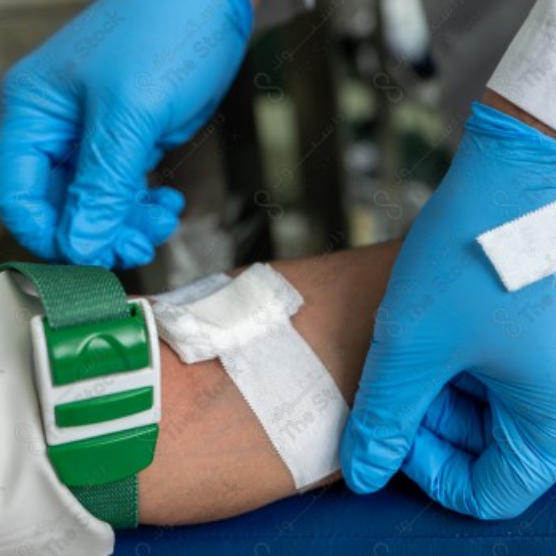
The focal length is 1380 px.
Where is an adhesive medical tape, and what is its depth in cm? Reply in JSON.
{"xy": [262, 363], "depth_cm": 54.2}
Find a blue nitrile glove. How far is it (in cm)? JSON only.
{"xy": [497, 334], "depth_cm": 51.6}
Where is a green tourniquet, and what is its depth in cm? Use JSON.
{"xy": [85, 355], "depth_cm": 47.4}
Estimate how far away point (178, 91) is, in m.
0.640
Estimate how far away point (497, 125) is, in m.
0.533
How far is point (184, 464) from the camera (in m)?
0.524
